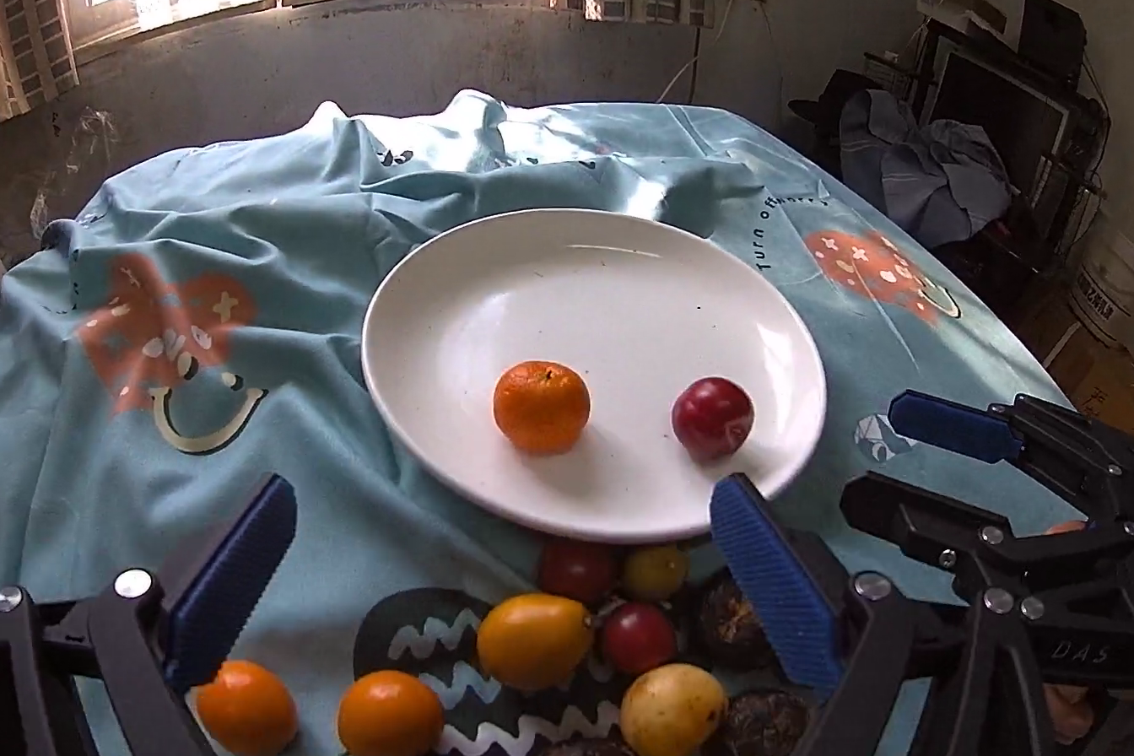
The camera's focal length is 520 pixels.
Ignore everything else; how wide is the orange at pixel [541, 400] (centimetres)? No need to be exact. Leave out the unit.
4
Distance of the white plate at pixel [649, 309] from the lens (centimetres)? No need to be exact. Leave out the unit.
33
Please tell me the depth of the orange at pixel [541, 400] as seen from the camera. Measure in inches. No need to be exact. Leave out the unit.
9
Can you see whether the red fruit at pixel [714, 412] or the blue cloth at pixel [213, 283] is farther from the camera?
blue cloth
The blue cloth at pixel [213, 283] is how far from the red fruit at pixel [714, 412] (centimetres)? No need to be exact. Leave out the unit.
30
